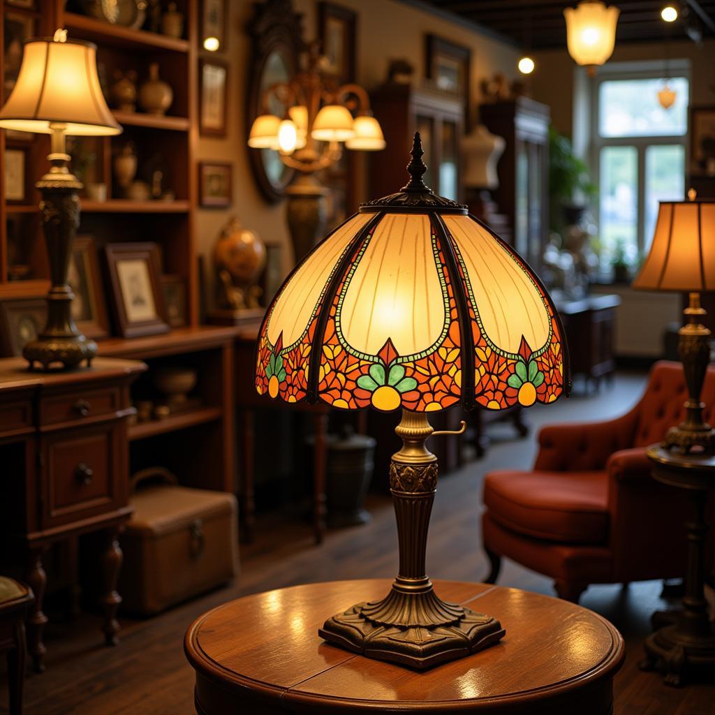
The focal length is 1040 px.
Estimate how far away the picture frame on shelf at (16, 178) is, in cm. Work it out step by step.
Edge pixels: (15, 149), (15, 201)
Physical size ≈ 18.3 cm
Size in the image = 201 - 149 = 52 px
Distance = focal length · physical size / size in the image = 1040 · 18.3 / 52 = 366.0 cm
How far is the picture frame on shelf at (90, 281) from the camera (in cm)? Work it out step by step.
Edge pixels: (77, 236), (93, 338)
Physical size ≈ 39.3 cm
Size in the image = √((93 - 77)² + (338 - 236)²) = 103 px
Distance = focal length · physical size / size in the image = 1040 · 39.3 / 103 = 396.8 cm
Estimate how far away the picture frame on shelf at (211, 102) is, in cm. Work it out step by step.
Edge pixels: (213, 60), (211, 136)
Physical size ≈ 34.9 cm
Size in the image = √((213 - 211)² + (136 - 60)²) = 76 px
Distance = focal length · physical size / size in the image = 1040 · 34.9 / 76 = 477.6 cm
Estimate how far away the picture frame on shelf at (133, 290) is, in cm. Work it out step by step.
Edge pixels: (129, 243), (142, 336)
Physical size ≈ 37.4 cm
Size in the image = √((142 - 129)² + (336 - 243)²) = 94 px
Distance = focal length · physical size / size in the image = 1040 · 37.4 / 94 = 413.8 cm
